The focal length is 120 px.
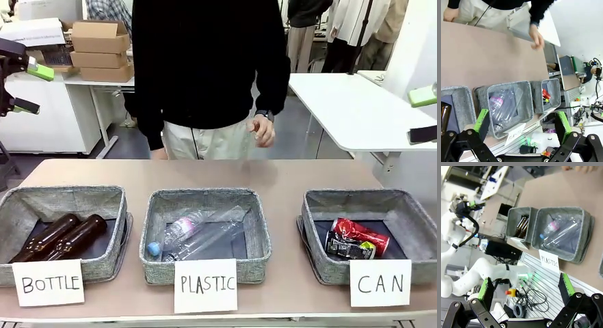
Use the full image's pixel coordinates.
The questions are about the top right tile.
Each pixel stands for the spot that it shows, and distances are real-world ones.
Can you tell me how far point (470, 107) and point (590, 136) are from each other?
38.7 cm

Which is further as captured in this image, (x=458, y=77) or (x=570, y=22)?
(x=570, y=22)

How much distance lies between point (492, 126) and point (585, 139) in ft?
1.333

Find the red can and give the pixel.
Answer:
(545, 95)

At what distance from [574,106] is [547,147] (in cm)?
147.4

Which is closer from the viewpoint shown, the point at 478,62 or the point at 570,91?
the point at 478,62

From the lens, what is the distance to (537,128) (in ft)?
3.373

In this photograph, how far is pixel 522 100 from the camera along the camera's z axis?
0.687m

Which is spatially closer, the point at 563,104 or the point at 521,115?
the point at 521,115

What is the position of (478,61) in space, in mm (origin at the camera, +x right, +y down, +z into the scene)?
(-205, -93, 552)

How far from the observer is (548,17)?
143.2 centimetres

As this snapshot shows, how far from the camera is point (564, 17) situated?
7.919 ft

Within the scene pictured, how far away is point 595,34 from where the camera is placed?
277.0cm

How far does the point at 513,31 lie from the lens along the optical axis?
227.0cm

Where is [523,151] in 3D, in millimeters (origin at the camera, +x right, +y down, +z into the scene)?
(18, 530, 819)

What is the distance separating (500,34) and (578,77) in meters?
2.451

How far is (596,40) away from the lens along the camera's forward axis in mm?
2801

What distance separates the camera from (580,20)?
245.8cm
